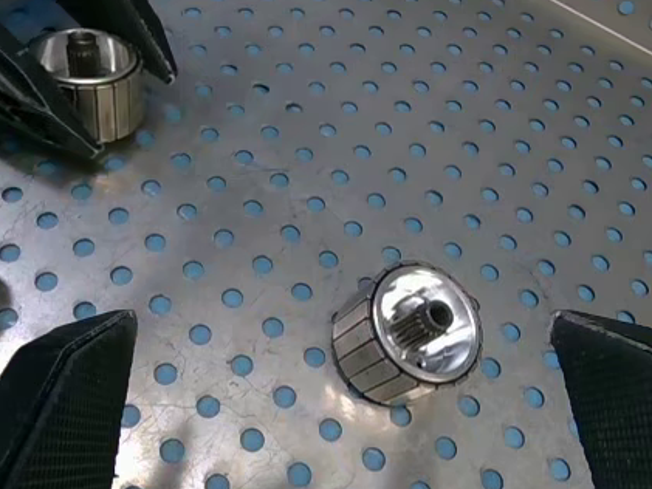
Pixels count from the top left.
What's the camera depth reading for the spot at x=192, y=181 in inches? Round it.
Answer: 8 inches
Depth of the roller near x=406, y=331 from the viewer in inches? Round it.
Answer: 6 inches
The spot at x=203, y=378 — depth in inches? Round it.
Answer: 6 inches
Which has more distance from the camera: the spot at x=428, y=392 or the spot at x=607, y=119?
Answer: the spot at x=607, y=119
Please report the distance between the lens and the spot at x=307, y=231. (in inches) Round it.
Answer: 8 inches
I'm wondering how far the spot at x=394, y=370 is from the spot at x=428, y=392. (in inches) Round it.
Answer: 1 inch
Find out if the spot at x=394, y=370 is farther than 3 inches from the camera
True or false?
Answer: true
